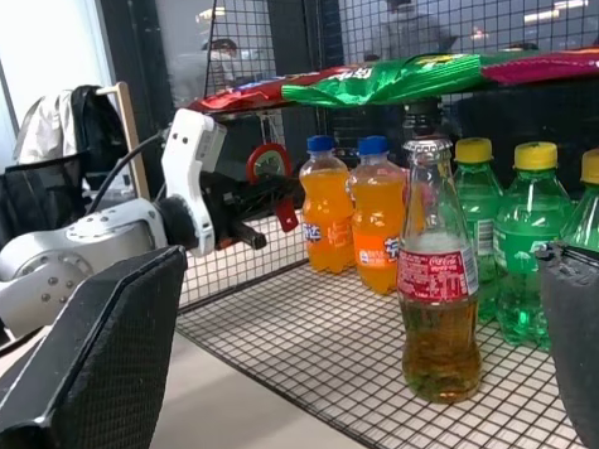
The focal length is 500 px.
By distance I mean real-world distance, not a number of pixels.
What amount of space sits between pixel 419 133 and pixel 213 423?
0.24m

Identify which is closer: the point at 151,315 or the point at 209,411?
the point at 151,315

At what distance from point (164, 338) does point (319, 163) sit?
0.48m

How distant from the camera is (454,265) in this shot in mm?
309

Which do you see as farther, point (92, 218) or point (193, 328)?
point (193, 328)

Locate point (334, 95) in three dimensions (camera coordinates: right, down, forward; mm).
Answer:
(23, -86, 328)

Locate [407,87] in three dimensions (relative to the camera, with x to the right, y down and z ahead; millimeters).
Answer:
(64, -81, 291)

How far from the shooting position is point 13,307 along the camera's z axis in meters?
0.30

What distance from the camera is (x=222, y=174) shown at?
0.40 m

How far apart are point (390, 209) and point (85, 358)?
0.42 m

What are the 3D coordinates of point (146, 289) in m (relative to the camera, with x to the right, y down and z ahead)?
(-0.025, 0.011, 0.083)

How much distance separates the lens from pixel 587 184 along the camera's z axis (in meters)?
0.31

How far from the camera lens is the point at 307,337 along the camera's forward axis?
17.46 inches

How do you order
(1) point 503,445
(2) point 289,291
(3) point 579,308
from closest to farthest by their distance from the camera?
(3) point 579,308, (1) point 503,445, (2) point 289,291

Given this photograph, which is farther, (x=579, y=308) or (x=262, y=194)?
(x=262, y=194)

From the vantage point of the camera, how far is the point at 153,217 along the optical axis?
1.183ft

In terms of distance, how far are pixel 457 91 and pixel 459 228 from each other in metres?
0.09

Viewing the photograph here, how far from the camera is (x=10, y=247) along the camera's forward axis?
0.32 meters

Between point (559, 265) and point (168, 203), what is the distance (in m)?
0.33

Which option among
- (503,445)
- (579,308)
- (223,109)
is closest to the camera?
(579,308)

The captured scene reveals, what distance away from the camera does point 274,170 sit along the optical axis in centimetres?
46.3

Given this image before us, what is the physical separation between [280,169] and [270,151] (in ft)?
0.07

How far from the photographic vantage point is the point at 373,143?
48.8 centimetres
